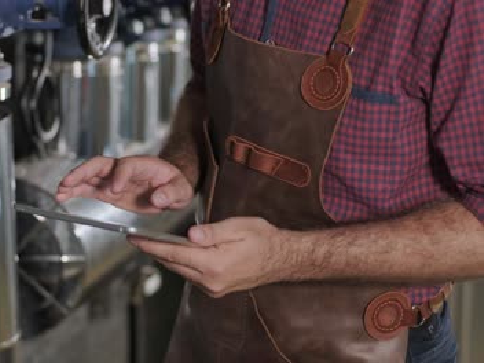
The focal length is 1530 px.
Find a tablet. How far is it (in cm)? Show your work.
Location: (102, 224)
Edge pixels: (15, 206), (190, 242)
Size in pixels = sqrt((190 - 15)^2 + (242 - 206)^2) = 179 px
True size: about 19.8 cm
Depth = focal length * true size / size in pixels = 1530 * 19.8 / 179 = 169.2 cm
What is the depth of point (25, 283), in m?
2.251
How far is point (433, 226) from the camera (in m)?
1.777
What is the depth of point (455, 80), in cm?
175.0
